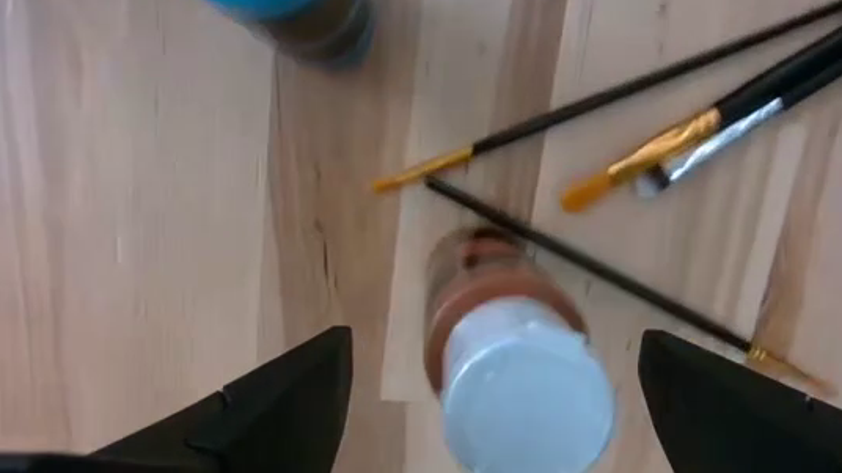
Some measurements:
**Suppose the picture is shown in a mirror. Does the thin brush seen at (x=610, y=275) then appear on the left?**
yes

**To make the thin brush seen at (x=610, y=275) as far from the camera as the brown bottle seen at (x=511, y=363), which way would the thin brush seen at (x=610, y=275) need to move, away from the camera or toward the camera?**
toward the camera

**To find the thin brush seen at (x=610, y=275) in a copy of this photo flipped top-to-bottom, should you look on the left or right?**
right

